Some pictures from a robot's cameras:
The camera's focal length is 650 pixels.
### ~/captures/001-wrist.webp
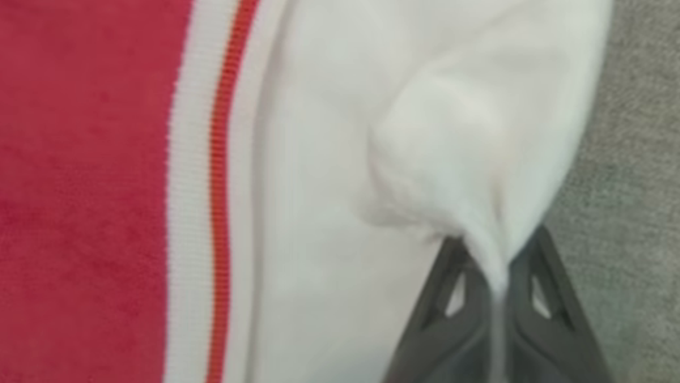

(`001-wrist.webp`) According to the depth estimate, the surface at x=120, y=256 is 5 inches from the camera.
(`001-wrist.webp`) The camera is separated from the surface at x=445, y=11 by 4 inches.
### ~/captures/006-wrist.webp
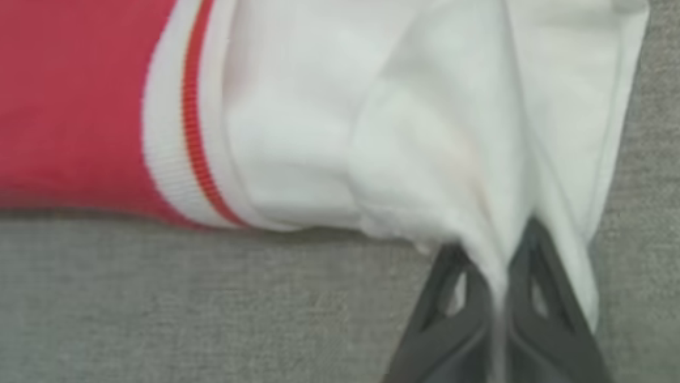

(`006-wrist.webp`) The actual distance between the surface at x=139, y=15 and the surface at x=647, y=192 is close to 4 inches.
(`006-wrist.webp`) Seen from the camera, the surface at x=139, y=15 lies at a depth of 5 inches.
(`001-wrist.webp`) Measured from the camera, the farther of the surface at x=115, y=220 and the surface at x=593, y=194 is the surface at x=115, y=220.
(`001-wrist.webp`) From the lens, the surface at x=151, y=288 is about 5 inches away.
